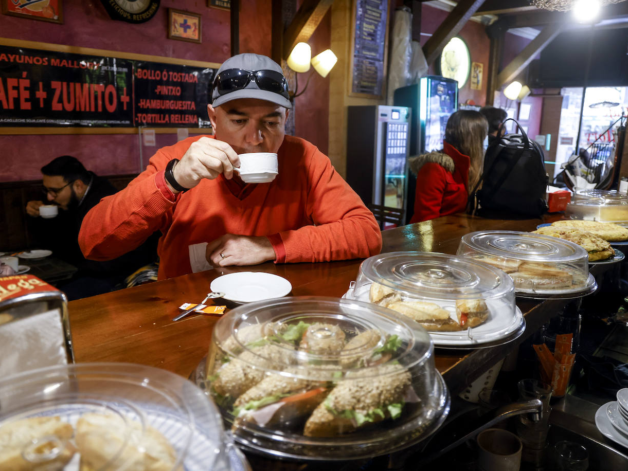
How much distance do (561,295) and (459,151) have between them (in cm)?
263

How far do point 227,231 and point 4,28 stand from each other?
306 cm

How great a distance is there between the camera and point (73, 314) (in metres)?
1.22

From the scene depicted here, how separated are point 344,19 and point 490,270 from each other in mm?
5485

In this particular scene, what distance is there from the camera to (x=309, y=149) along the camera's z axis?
2.22 meters

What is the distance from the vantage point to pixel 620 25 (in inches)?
355

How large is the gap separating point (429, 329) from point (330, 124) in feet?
18.1

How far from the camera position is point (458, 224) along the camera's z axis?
8.40 feet

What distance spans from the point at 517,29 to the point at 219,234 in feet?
32.4

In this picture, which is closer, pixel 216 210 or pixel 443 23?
pixel 216 210

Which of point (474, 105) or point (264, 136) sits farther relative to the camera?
point (474, 105)

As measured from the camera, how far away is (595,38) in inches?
342

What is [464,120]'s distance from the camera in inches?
149

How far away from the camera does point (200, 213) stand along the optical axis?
1.99m

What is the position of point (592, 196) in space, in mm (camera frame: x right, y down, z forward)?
(1673, -233, 2741)

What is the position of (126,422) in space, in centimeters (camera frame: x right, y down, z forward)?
(-23, 23, 56)

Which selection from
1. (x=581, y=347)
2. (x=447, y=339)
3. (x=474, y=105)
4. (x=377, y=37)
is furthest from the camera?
(x=474, y=105)

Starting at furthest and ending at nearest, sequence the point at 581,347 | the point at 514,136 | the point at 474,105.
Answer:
the point at 474,105 > the point at 514,136 > the point at 581,347

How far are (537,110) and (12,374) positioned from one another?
40.5ft

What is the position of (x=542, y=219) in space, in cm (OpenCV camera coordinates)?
(135, -10, 271)

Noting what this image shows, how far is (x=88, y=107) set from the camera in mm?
4162

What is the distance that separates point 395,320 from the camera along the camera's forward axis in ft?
3.12

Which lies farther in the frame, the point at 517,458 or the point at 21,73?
the point at 21,73
